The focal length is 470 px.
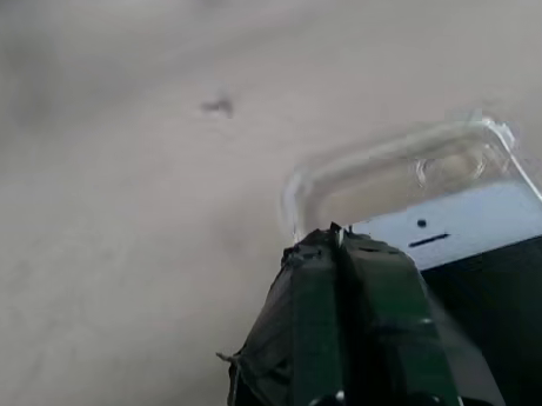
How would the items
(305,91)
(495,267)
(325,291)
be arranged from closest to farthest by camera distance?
(325,291)
(495,267)
(305,91)

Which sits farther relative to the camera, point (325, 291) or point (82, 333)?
point (82, 333)

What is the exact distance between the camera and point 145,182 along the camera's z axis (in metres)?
0.118

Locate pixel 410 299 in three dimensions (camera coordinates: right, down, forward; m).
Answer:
(0.020, 0.014, 0.066)

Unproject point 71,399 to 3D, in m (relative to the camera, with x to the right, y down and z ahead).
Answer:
(-0.043, 0.042, 0.099)

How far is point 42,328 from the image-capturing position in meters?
0.107

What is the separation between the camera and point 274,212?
0.108m

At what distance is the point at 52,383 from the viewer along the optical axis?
10.1cm

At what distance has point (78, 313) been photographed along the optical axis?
0.351ft

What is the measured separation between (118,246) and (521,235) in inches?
3.62

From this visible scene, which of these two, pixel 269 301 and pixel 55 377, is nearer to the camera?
pixel 269 301

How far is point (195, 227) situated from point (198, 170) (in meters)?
0.015

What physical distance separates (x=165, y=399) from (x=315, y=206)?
0.053 meters

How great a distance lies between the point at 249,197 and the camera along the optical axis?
0.111 metres

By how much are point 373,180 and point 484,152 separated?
27mm

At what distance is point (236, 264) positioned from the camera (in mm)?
105

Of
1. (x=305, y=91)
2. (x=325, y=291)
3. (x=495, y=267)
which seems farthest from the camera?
(x=305, y=91)

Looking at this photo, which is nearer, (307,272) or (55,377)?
(307,272)

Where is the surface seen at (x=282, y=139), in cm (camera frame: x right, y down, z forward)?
(0.3, -1.6, 11.6)

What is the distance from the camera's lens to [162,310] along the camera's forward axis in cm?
10.4

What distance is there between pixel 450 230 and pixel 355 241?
2.4cm

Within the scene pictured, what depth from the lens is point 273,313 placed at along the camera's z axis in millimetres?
67

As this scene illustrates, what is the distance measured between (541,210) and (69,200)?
113 mm
